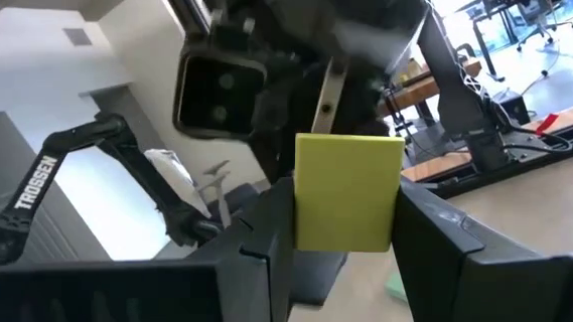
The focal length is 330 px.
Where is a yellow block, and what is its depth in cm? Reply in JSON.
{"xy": [346, 165], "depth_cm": 8.9}
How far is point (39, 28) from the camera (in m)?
3.059
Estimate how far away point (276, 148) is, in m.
0.177
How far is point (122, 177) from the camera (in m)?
3.124
